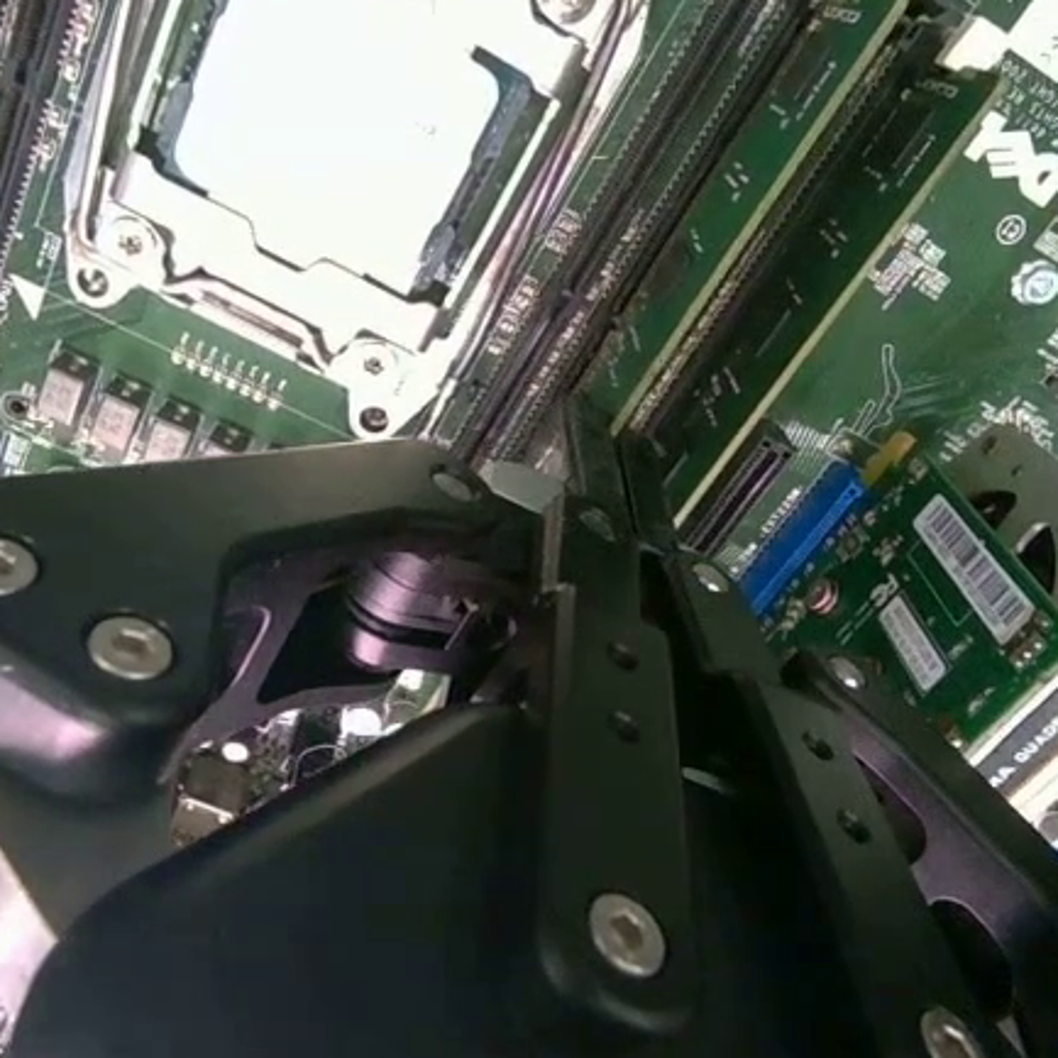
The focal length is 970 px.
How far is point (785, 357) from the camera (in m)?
0.152
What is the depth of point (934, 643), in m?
0.150
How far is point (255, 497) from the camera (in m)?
0.097
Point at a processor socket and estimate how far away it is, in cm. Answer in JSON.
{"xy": [362, 103], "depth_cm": 15.3}
